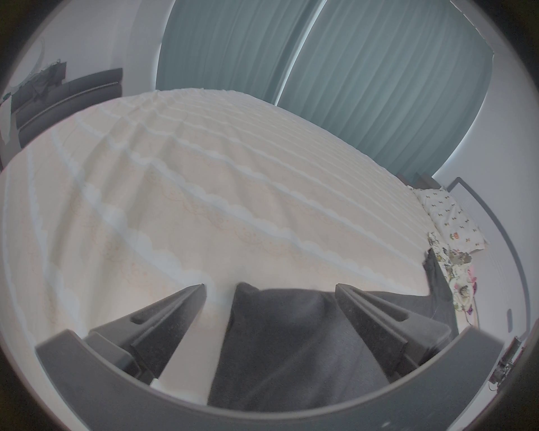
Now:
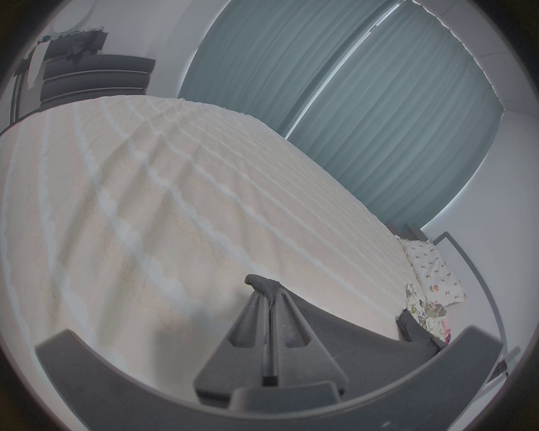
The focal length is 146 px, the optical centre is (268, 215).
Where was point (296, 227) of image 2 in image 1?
[301, 180]
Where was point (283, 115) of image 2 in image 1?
[266, 83]
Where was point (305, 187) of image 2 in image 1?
[304, 144]
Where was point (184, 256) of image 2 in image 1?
[175, 224]
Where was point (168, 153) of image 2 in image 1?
[149, 136]
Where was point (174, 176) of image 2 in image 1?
[157, 153]
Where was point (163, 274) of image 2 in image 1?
[153, 247]
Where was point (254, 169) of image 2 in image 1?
[243, 133]
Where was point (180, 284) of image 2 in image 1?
[173, 255]
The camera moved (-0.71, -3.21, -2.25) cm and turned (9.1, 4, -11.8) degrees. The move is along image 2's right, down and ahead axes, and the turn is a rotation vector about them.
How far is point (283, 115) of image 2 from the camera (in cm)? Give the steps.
Match in image 1: (266, 83)
Lens distortion: too large to triangulate
Estimated depth ~ 118.8 cm
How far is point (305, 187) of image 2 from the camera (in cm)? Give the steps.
Match in image 1: (304, 144)
Lens distortion: too large to triangulate
Estimated depth ~ 45.7 cm
